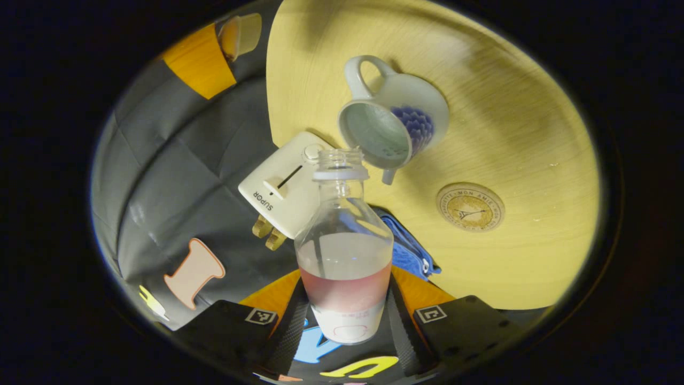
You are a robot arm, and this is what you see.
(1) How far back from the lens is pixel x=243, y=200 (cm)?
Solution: Roughly 38.9 cm
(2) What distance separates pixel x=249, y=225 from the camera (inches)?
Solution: Roughly 15.9 in
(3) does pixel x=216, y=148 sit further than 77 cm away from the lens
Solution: No
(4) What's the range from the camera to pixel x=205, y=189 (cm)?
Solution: Roughly 32.0 cm
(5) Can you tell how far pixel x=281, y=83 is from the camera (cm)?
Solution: Roughly 24.1 cm
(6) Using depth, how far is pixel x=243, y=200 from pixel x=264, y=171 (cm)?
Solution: Roughly 21.3 cm
